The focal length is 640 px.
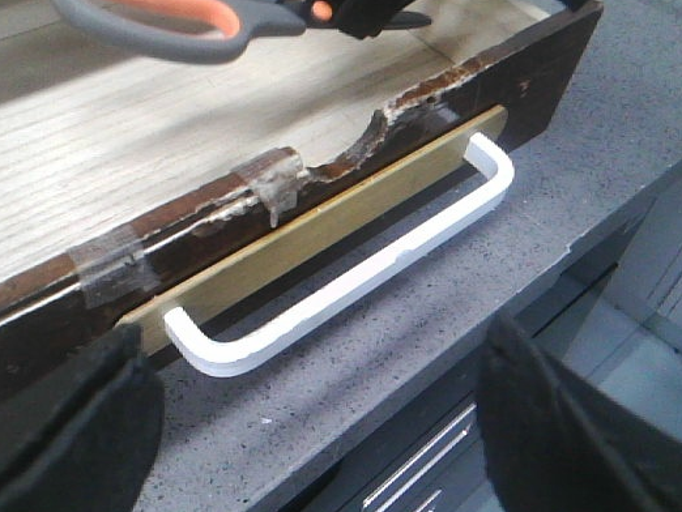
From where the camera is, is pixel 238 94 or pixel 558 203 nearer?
pixel 238 94

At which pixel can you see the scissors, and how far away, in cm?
[184,8], 23.3 cm

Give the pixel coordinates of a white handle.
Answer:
(348, 274)

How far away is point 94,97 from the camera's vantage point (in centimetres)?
33.1

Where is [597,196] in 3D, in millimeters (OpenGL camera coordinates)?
(185, 43, -468)

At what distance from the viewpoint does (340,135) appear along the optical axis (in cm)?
33.0

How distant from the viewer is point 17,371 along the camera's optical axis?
190mm

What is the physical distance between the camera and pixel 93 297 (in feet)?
0.627

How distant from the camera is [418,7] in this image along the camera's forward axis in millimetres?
378

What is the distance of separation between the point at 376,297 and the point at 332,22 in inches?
7.45

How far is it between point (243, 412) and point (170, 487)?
53 millimetres

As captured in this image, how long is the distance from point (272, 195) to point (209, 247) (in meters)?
0.027

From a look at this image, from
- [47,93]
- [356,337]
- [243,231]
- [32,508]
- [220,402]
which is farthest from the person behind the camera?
[356,337]

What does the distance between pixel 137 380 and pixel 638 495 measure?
0.229 feet

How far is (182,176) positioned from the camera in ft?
0.979

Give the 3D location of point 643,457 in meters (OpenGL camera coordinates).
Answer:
(0.034, -0.023, -0.076)

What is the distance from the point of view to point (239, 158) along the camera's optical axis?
12.17 inches

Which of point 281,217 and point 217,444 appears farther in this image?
point 217,444

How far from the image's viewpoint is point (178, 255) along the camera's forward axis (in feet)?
0.672
